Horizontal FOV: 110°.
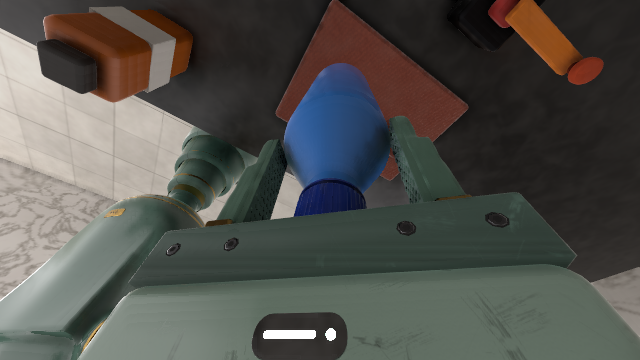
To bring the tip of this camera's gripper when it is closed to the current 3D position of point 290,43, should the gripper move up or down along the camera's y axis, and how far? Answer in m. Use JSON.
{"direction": "up", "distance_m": 0.232}

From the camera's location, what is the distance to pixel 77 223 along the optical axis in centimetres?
182.8

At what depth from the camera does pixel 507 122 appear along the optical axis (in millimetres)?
493

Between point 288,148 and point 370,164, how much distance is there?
54mm

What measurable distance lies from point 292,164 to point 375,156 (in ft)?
0.165

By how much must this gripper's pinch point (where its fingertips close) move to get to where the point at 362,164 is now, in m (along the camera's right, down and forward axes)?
(0.013, 0.017, -0.032)

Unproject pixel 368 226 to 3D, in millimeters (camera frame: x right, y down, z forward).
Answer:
(13, 13, 61)

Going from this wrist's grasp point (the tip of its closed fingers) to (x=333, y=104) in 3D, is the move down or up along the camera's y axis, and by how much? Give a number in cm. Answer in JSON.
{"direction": "up", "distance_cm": 1.9}

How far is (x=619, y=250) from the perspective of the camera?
731 millimetres

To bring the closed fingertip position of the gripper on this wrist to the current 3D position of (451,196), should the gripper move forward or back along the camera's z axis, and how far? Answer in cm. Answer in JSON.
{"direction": "back", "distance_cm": 7.3}

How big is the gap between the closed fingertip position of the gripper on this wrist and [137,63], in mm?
339

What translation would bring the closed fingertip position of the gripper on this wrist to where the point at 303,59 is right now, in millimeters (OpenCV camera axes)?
(-41, -203, 277)

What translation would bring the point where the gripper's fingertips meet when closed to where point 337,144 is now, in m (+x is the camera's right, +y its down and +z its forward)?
(-0.001, 0.007, -0.033)

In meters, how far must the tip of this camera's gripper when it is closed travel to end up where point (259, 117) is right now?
0.419

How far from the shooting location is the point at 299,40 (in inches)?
16.61

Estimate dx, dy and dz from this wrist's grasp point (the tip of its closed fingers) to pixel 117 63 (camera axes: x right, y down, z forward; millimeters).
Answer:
(-264, -121, 132)

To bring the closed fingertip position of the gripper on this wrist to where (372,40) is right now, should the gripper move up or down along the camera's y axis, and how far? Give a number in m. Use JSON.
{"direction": "up", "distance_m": 0.222}

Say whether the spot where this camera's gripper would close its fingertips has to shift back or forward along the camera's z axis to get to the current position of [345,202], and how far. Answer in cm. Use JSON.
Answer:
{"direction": "back", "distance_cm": 6.6}

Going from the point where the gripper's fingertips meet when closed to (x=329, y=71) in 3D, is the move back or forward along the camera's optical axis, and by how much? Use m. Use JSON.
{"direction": "forward", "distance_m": 0.082}

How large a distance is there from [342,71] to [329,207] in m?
0.181
